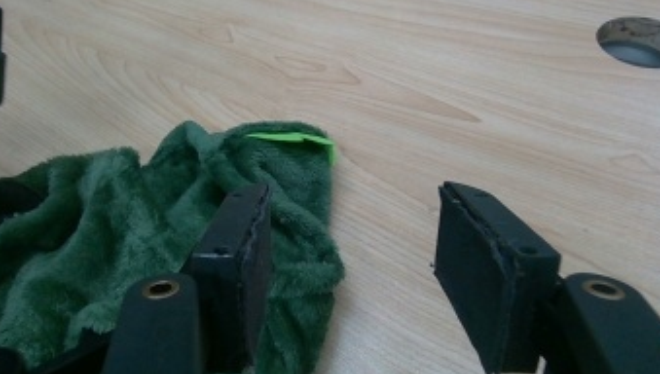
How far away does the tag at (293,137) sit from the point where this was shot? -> 19.0 centimeters.
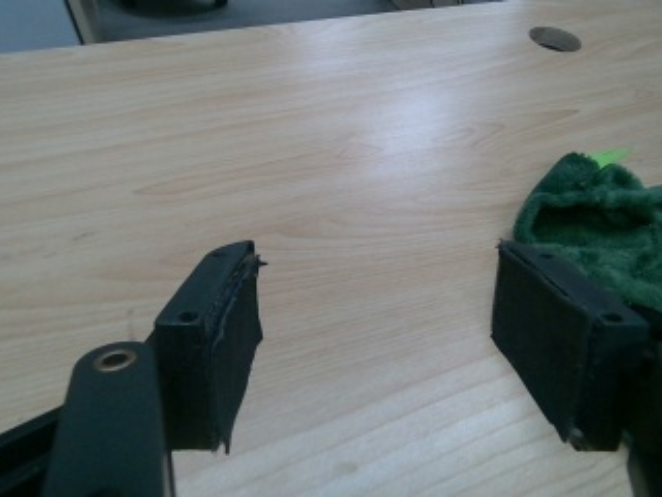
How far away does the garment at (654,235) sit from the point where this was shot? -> 24.4 centimeters.
